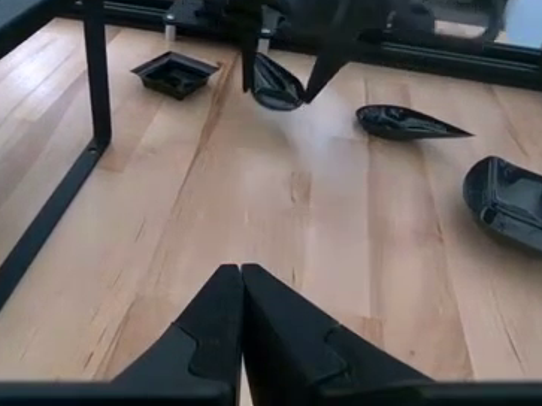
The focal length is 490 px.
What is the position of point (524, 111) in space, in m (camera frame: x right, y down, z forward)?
(0.252, -0.093, 0.528)

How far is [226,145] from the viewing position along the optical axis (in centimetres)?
39.7

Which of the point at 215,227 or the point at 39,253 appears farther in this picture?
the point at 215,227

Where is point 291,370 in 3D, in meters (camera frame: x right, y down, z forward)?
(0.003, 0.023, 0.068)

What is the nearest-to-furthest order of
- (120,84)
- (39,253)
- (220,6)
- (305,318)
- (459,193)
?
1. (305,318)
2. (39,253)
3. (220,6)
4. (459,193)
5. (120,84)

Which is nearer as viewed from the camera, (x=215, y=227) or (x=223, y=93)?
(x=215, y=227)

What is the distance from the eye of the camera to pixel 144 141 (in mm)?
385

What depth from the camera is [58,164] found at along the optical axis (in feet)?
1.13

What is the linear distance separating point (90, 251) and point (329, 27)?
0.666 feet

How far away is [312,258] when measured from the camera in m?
0.32

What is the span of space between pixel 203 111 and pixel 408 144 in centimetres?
18.2

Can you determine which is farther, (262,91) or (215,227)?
(262,91)

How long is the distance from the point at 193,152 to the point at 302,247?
123 millimetres

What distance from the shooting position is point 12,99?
40.3 cm

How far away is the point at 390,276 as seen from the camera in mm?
314

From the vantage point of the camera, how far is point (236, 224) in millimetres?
328

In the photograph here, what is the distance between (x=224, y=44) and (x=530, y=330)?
41.2 cm

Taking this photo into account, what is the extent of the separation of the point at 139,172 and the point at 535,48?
490mm

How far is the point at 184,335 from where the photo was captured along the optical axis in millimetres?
70

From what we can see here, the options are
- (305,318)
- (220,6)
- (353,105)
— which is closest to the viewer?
(305,318)

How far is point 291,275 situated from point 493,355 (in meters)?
0.12

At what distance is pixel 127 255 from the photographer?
0.950 feet

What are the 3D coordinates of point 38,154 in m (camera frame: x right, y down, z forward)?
(-0.179, -0.037, 0.350)
